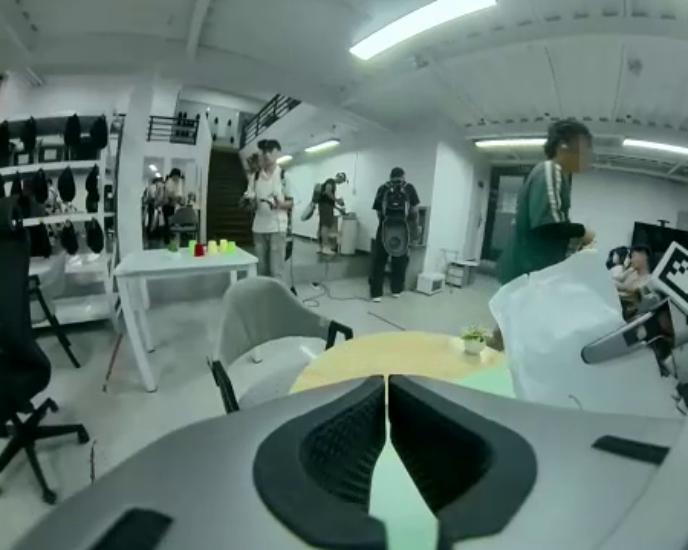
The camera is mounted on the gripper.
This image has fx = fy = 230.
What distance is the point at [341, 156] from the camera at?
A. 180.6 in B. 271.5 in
A
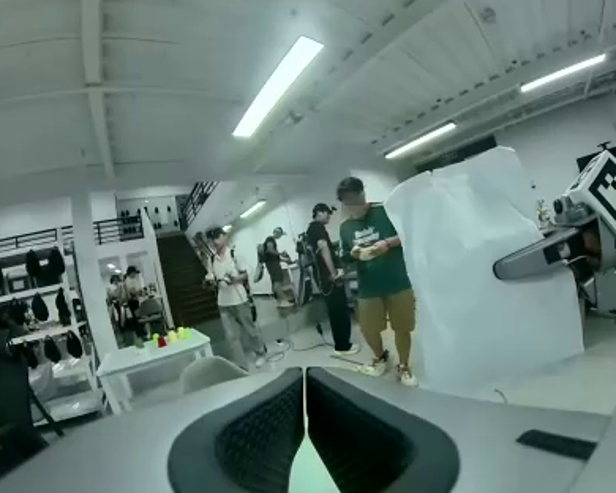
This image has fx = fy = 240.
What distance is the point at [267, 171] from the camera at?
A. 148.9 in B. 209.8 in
A
